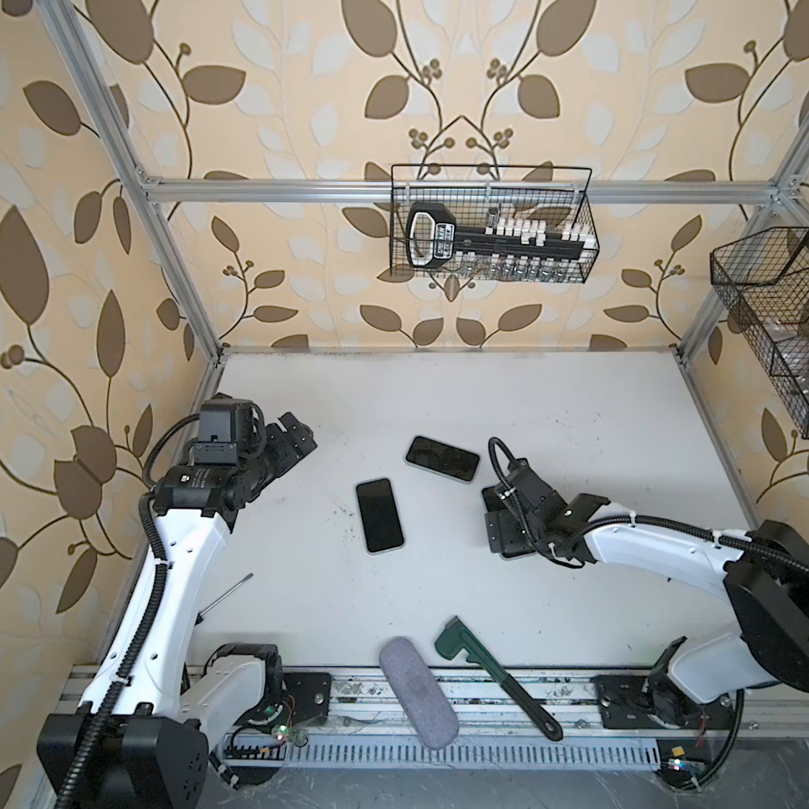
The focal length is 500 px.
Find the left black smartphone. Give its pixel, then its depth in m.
(382, 530), 0.925 m
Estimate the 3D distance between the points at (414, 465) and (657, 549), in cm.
54.5
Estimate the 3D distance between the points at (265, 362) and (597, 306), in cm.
80.7
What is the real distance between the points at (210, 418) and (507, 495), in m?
0.40
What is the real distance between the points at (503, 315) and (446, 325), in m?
0.14
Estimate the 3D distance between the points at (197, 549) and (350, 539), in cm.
47.6
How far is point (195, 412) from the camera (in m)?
1.17
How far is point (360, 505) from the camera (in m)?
0.95
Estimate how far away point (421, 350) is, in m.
1.26
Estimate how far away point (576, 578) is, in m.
0.87
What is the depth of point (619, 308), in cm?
115.2
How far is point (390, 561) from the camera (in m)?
0.90
